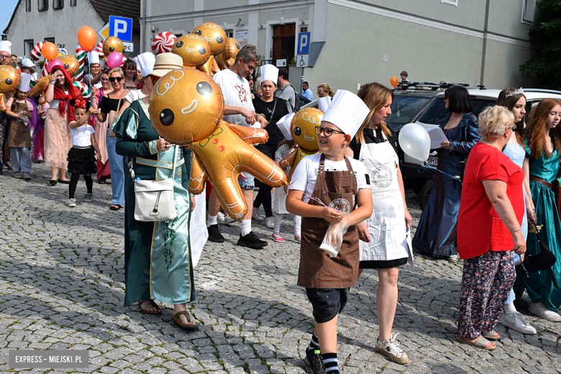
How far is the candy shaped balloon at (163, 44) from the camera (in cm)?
643.4
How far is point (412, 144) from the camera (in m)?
4.422
